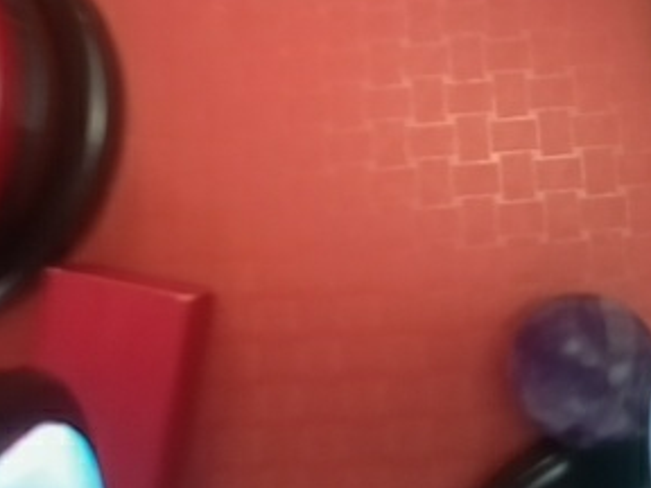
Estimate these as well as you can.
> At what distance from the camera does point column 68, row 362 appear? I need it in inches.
5.4 inches.
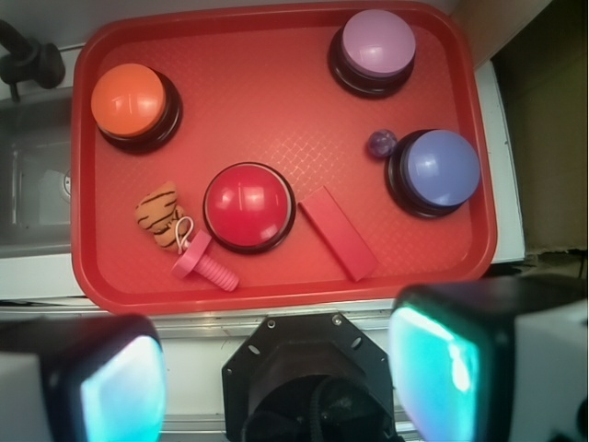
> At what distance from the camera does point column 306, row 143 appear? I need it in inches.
11.6 inches.
